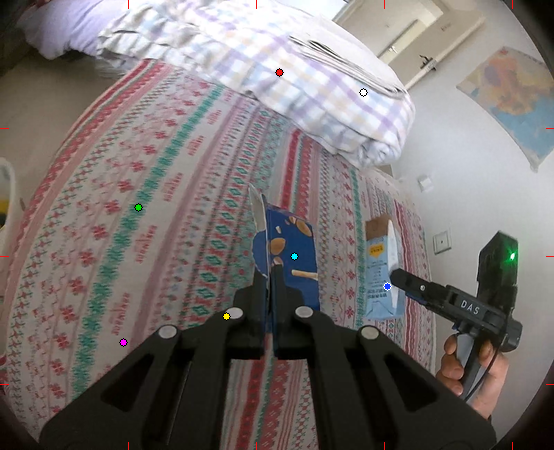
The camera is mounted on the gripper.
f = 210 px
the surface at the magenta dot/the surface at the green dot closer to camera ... the surface at the magenta dot
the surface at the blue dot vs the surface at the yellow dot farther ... the surface at the blue dot
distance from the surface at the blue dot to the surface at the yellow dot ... 7.3 in
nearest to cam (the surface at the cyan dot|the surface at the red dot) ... the surface at the cyan dot
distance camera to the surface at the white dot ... 11.4 in
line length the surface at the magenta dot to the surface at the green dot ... 5.1 in
